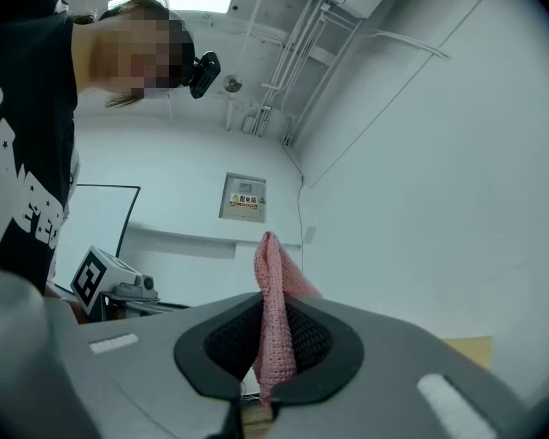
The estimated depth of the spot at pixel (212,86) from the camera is 1.39m.
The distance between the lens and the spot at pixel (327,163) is 1.45m.
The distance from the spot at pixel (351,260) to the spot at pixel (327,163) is 0.97m.
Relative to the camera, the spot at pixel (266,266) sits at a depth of 0.11m.
